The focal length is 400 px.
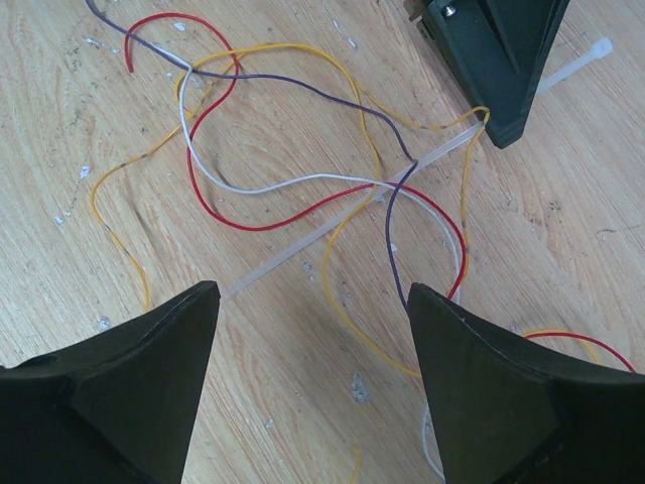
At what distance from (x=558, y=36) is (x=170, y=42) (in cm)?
28.6

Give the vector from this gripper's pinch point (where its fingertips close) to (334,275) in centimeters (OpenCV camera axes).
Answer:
(1.1, 0.0, 8.5)

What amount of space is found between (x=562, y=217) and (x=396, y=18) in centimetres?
18.2

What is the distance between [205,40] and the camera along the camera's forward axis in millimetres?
246

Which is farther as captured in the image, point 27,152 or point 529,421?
point 27,152

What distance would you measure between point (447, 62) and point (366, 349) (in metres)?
0.16

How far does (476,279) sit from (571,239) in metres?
0.08

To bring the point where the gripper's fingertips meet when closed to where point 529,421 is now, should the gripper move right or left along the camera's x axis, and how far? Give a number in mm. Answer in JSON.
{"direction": "right", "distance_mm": 38}

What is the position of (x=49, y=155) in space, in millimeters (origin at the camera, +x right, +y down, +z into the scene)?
(-151, -49, 215)

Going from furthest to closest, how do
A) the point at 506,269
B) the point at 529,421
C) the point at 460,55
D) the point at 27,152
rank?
the point at 506,269 > the point at 27,152 > the point at 460,55 > the point at 529,421

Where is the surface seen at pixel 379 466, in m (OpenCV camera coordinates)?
(0.030, 0.123, 0.218)

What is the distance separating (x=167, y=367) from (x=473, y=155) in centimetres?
23.7

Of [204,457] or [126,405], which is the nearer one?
[126,405]

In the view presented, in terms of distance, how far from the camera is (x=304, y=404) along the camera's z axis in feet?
0.71

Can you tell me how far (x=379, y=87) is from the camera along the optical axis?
26.4 centimetres

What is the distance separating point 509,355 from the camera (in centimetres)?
7.9

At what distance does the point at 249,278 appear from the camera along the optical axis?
0.22m

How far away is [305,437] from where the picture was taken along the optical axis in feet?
0.70

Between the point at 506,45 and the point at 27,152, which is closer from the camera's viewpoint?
the point at 506,45

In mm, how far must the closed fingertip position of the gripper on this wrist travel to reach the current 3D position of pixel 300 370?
88

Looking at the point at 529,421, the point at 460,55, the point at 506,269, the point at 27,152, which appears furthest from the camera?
the point at 506,269

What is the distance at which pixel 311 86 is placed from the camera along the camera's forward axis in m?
0.26

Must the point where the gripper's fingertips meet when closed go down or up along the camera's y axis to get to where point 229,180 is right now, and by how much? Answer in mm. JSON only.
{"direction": "up", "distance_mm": 55}

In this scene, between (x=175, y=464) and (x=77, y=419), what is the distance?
52 millimetres

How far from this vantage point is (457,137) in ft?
0.88

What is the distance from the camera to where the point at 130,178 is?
221 mm

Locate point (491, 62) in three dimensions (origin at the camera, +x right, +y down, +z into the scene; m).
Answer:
(0.081, -0.088, 0.190)
